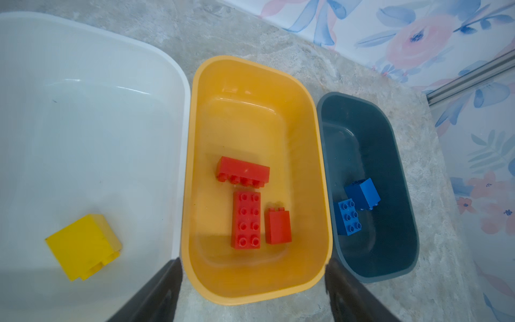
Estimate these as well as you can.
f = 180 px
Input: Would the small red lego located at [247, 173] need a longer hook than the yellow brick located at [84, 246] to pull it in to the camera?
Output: yes
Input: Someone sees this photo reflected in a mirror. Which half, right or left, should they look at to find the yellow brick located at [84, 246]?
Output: right
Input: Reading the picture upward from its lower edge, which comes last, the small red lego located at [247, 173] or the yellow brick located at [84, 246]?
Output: the small red lego
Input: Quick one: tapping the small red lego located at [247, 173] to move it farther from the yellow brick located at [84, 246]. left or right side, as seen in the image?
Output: left
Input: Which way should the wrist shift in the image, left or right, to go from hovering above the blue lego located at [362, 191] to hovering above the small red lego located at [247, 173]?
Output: left
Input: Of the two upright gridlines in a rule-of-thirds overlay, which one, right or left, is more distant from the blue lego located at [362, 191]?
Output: left
